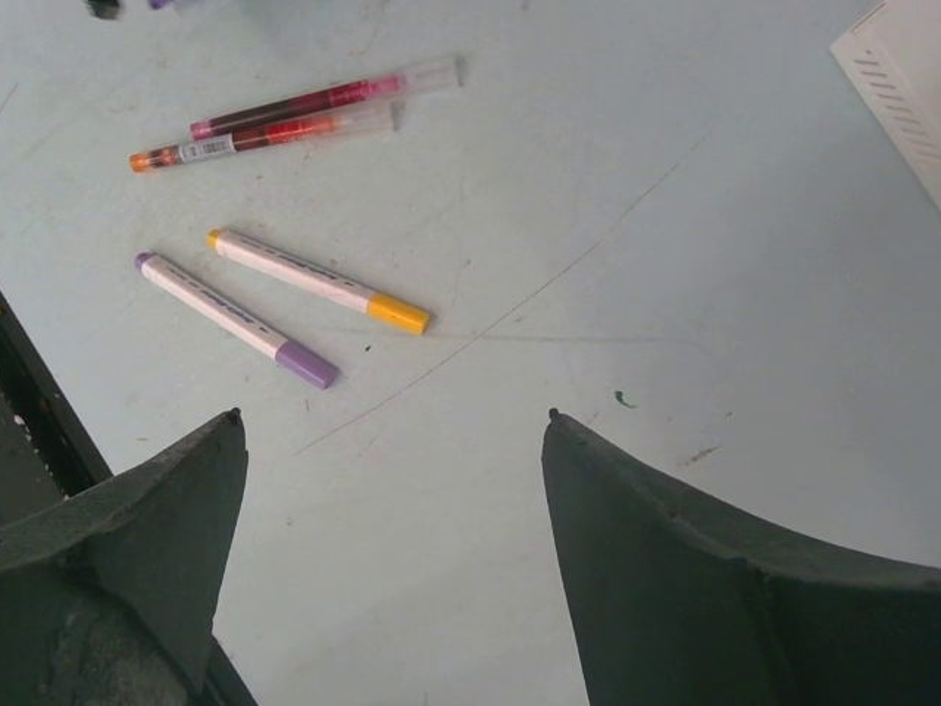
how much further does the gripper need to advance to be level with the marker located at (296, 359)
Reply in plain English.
The fingertips would come level with the marker located at (296, 359) after a forward move of 0.121 m.

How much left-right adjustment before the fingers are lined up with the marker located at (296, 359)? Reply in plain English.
The lateral offset of the marker located at (296, 359) from the gripper fingertips is 0.051 m left.

